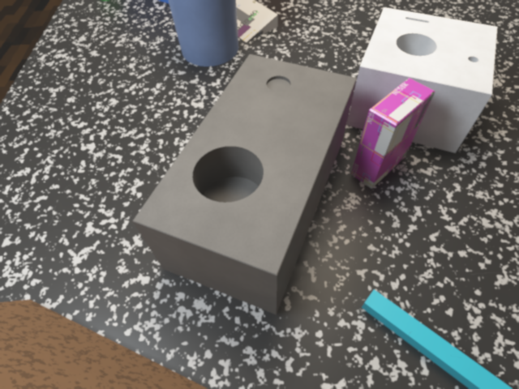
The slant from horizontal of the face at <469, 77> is 0 deg.
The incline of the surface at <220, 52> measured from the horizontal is 88 deg.
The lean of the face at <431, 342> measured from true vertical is 90 deg.
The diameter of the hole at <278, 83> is 1.9 cm.
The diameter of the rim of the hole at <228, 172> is 4.6 cm.
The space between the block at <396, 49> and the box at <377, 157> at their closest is 1.3 cm.
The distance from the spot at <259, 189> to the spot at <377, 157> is 11.0 cm.
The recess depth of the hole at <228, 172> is 3.4 cm.
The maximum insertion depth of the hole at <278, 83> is 0.3 cm.
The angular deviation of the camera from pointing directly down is 35 deg.
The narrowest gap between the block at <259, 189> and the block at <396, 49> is 2.2 cm.
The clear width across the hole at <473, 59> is 0.9 cm.
